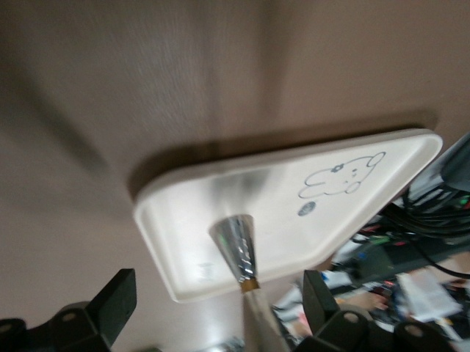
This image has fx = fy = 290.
The distance between the lens and the metal jigger at pixel 232,234 is 0.228 meters.
The end effector points straight at the metal jigger at pixel 232,234 after shifting 0.006 meters to the right and 0.012 meters up.
